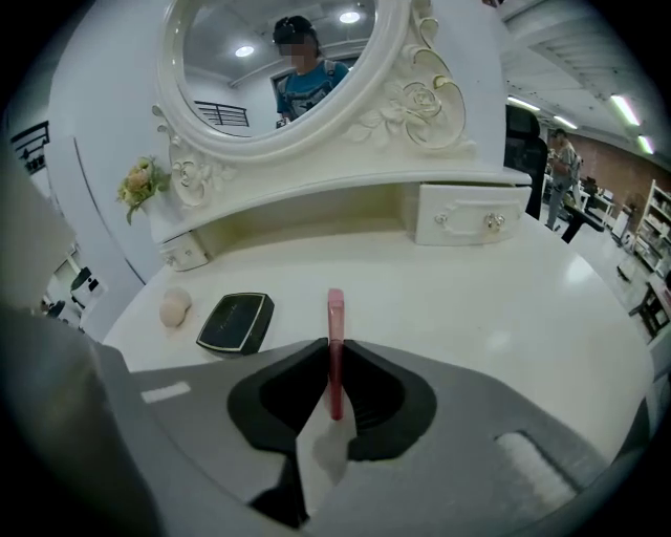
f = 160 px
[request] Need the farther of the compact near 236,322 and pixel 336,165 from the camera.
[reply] pixel 336,165
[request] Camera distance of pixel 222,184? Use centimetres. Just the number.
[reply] 29.2
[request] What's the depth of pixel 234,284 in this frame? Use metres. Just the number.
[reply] 0.207
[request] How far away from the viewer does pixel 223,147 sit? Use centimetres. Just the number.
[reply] 23.2
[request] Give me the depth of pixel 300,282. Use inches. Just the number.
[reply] 7.2
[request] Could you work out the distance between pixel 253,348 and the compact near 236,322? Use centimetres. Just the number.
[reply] 2.9
